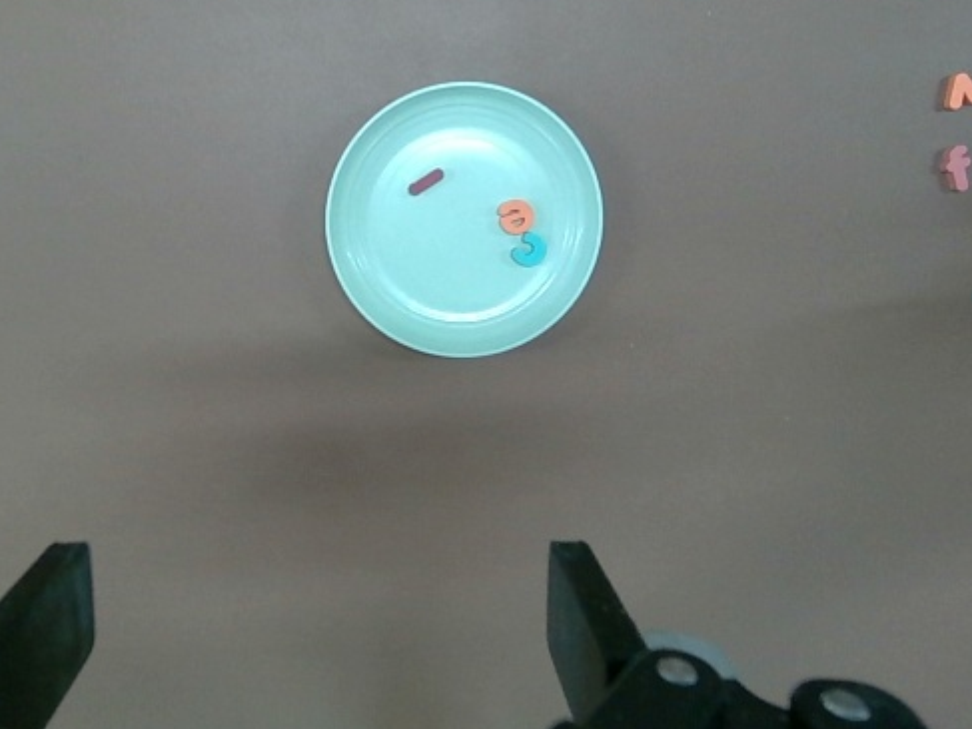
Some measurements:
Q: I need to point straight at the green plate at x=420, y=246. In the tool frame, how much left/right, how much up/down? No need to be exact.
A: It's 5 centimetres right and 4 centimetres up.
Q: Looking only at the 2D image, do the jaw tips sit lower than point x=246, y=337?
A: Yes.
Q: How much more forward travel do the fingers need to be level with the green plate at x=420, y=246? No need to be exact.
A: Something like 41 centimetres.
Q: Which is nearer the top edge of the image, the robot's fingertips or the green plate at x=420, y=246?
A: The green plate at x=420, y=246 is nearer the top of the image than the robot's fingertips.
